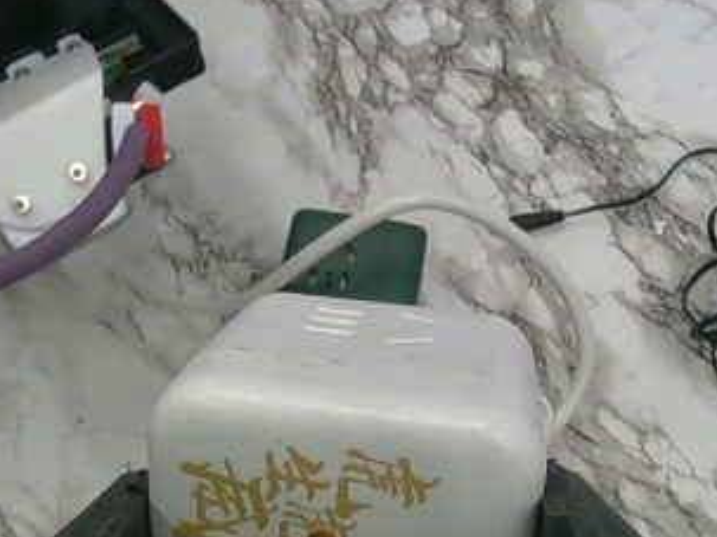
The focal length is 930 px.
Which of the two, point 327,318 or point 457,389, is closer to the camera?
point 457,389

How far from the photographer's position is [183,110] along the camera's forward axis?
1.621ft

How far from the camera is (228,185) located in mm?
471

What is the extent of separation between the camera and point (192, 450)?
12.8 cm

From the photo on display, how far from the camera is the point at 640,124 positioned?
48.7cm

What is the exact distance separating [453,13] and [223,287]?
20.4 cm

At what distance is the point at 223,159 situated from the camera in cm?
47.9

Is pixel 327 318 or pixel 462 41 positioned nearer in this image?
pixel 327 318

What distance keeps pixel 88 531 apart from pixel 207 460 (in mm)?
20

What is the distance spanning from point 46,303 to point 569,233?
0.252m

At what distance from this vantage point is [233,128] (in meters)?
0.488

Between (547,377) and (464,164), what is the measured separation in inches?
4.76

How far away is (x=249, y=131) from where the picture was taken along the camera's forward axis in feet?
1.598

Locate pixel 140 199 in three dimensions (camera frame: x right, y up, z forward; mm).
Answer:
(-107, 33, 468)

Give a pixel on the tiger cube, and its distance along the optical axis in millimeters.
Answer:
(349,474), 127 millimeters

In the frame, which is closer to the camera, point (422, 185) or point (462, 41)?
point (422, 185)

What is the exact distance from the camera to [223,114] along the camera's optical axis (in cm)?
49.2

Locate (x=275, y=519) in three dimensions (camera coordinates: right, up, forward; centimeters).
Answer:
(-1.2, -3.5, 12.9)
